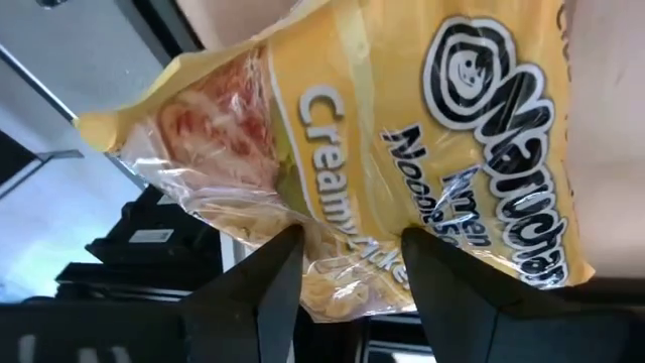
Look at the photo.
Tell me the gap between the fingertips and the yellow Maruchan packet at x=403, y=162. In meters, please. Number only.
0.04
